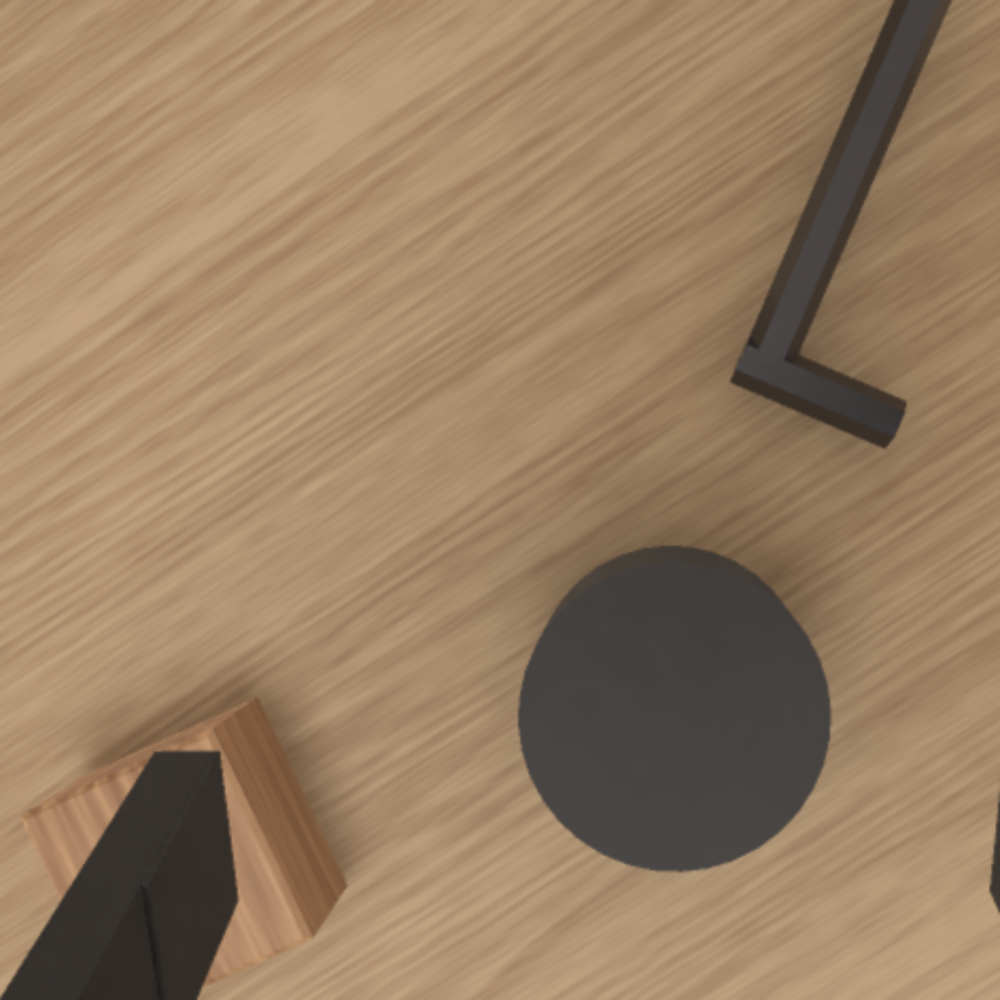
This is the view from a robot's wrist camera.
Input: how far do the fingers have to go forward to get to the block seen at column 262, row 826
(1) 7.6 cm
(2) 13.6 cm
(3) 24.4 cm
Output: 1
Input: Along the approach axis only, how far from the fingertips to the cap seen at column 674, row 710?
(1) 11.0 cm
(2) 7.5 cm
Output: 2
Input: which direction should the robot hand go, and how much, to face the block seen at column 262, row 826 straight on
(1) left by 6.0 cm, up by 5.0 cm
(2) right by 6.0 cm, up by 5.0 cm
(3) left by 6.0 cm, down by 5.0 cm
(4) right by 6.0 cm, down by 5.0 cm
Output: 3
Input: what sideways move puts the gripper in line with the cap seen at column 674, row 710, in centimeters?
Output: Right by 1.0 cm
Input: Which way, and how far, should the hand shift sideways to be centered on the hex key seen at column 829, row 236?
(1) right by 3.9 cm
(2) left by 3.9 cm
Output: 1
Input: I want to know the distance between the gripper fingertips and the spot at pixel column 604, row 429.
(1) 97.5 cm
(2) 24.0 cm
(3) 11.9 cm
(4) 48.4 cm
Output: 3
